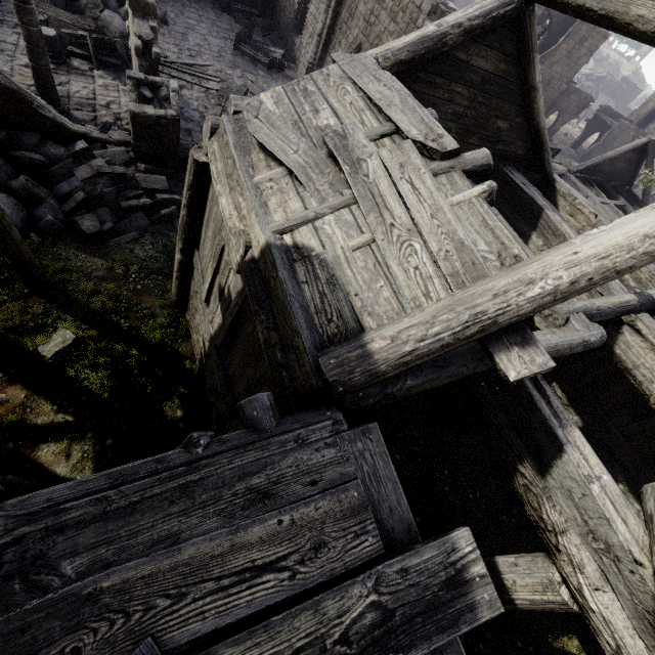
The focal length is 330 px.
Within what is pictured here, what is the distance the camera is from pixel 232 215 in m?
4.35

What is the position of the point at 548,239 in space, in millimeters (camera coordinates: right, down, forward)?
(4746, -1883, 7047)

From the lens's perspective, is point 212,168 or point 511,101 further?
point 511,101

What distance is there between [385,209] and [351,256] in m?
0.62

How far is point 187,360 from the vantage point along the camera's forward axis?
27.0 ft

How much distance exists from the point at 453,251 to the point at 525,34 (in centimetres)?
542

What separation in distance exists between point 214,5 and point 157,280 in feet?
77.7

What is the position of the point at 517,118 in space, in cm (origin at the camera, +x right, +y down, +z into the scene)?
(418, -460, 720)

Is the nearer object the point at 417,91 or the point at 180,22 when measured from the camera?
the point at 417,91

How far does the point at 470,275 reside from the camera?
10.5ft

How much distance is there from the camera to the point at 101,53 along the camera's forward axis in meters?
14.4

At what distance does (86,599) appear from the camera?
1.83 meters

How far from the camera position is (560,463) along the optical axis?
346 centimetres

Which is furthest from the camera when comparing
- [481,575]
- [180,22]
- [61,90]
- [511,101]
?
[180,22]

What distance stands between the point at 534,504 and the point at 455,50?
695 centimetres

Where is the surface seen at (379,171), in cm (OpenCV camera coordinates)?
(58, -174, 366)

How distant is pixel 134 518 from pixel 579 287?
3.67 m

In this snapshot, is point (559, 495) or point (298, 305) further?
point (559, 495)

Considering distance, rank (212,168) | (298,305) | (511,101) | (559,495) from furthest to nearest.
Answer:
1. (511,101)
2. (212,168)
3. (559,495)
4. (298,305)

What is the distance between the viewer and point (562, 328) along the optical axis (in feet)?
16.0

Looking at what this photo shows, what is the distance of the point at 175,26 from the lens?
18.4m

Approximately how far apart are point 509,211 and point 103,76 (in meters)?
16.8

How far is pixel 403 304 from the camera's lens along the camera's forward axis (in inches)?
125
